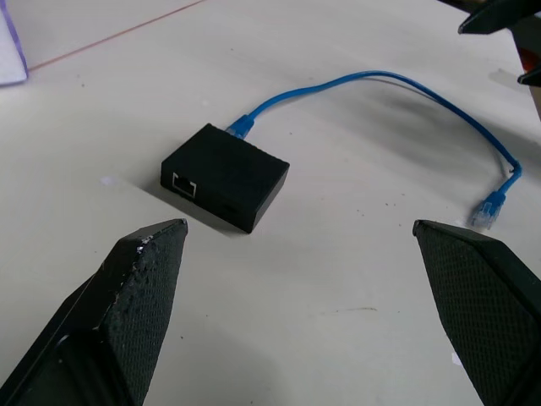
Prompt: For this image, determine the depth of the spot at (445, 320).
Response: Maybe 8.4 centimetres.

Prompt: farther from camera: the spot at (353, 316) or the spot at (356, 114)?
Response: My answer is the spot at (356, 114).

Prompt: Does the spot at (314, 101) fall at a range of less than 10 centimetres from the camera?
Response: No

Prompt: How far is the spot at (300, 95) from where the picture was taken?
Response: 25.8 centimetres, roughly.

